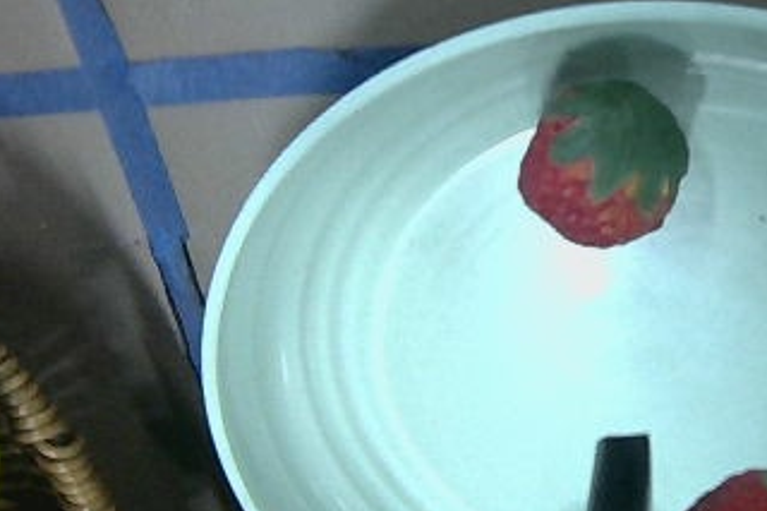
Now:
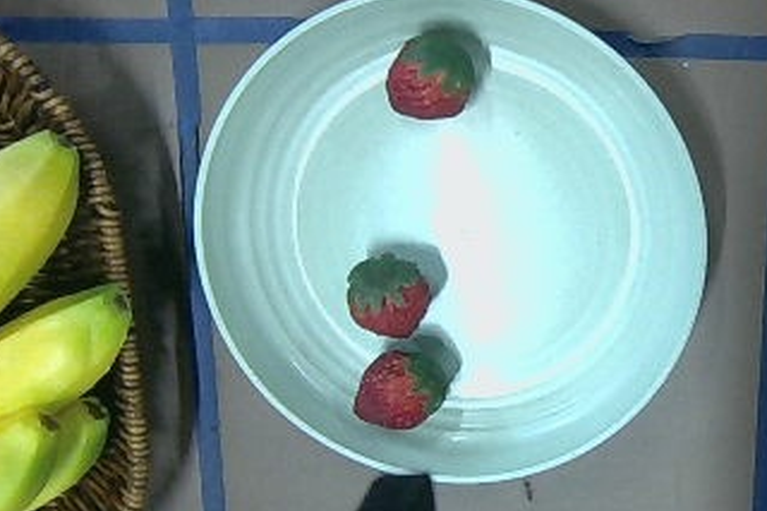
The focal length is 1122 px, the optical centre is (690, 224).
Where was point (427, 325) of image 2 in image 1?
hidden
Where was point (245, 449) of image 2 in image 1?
out of view
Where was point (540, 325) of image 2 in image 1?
out of view
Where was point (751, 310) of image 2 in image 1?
out of view
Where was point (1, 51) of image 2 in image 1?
out of view
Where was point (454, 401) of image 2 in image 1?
out of view
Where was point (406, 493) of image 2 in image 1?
on the gripper
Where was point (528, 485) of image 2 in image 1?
out of view
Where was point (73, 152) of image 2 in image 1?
out of view
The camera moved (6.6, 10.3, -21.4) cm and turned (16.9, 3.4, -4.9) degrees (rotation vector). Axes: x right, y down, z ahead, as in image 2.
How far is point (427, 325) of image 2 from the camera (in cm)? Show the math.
Match in image 1: hidden, so can't triangulate
Depth by eye ≈ 45.7 cm
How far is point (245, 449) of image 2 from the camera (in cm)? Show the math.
Match in image 1: out of view, so can't triangulate
Depth by eye ≈ 48.1 cm
